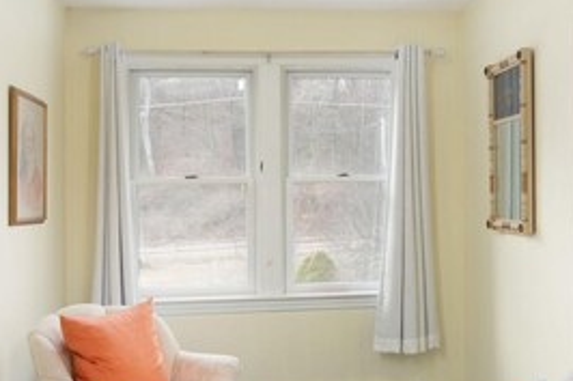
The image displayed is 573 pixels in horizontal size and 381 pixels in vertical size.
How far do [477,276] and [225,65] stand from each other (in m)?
1.80

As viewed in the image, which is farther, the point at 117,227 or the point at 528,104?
the point at 117,227

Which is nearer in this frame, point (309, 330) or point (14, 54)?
point (14, 54)

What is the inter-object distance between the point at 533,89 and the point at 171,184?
203 centimetres

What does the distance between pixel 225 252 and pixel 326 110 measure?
989mm

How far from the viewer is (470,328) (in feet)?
13.7

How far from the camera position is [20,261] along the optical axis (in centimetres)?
334

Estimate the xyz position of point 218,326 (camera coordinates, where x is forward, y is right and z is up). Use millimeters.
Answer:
(4188, -368, -753)

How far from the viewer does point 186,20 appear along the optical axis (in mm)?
4246

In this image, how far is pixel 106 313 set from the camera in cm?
333

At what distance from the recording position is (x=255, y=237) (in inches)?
169

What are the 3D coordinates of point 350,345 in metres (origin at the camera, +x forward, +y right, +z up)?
(4.23, 0.36, -0.88)

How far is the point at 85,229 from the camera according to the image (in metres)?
4.18

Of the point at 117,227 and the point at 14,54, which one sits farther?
the point at 117,227

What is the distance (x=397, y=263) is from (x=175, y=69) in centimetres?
161

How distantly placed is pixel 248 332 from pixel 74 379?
1303 millimetres

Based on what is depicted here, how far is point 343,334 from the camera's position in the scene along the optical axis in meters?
4.23

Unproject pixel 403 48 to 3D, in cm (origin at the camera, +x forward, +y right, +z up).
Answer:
(417, 64, 77)

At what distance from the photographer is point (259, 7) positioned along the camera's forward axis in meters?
4.20

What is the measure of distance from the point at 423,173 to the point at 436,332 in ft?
2.90

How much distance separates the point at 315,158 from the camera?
4.35 meters
